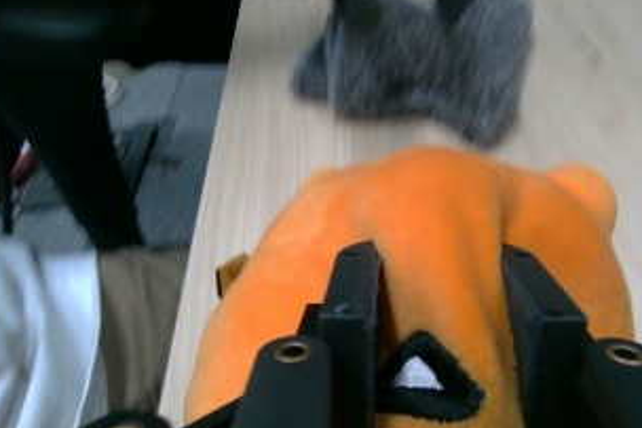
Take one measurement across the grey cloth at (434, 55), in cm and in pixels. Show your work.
Physical size ≈ 12.7 cm
Edges: (326, 31), (522, 75)
Apparent size = √((522 - 326)² + (75 - 31)²) = 201 px
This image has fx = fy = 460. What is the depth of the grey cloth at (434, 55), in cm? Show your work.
Distance = focal length · physical size / apparent size = 460 · 12.7 / 201 = 29.1 cm
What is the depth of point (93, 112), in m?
0.38
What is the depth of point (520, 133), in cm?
27.6
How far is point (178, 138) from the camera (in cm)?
135.0
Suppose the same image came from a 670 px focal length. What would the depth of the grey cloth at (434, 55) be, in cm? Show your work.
Distance = focal length · physical size / apparent size = 670 · 12.7 / 201 = 42.3 cm
